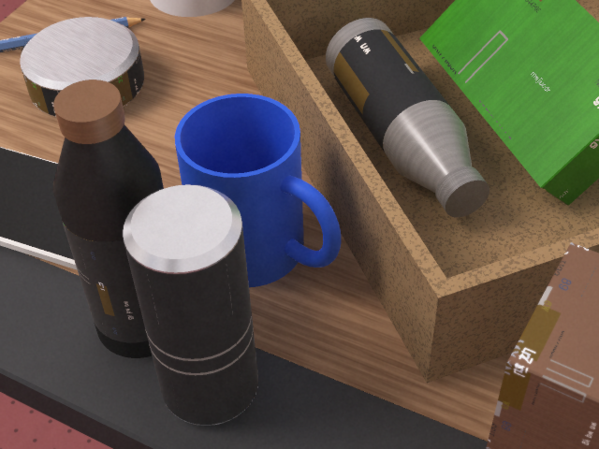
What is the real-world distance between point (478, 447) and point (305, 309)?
0.419 ft

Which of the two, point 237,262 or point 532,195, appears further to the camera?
point 532,195

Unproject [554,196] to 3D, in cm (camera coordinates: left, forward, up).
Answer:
(-16.4, 59.4, 1.8)

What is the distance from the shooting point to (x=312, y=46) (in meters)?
0.692

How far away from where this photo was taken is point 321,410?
1.626ft

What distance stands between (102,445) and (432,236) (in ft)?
2.943

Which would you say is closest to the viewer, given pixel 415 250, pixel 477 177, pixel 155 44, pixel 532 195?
pixel 415 250

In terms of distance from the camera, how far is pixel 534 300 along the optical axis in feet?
1.597

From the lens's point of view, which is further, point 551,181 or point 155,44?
point 155,44

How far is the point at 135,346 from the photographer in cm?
51.3

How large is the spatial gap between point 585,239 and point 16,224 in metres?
0.343

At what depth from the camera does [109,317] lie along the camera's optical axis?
1.628ft

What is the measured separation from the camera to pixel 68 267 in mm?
566

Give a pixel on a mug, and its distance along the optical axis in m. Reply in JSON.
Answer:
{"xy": [262, 193], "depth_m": 0.499}

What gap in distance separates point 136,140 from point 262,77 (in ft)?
0.761

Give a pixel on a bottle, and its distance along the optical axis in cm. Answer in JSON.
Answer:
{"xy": [102, 206], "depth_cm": 43.4}

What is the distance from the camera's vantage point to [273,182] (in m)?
0.498

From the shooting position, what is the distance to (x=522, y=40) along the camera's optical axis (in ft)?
1.988

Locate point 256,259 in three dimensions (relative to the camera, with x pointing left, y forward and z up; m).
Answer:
(0.025, 0.536, -0.020)
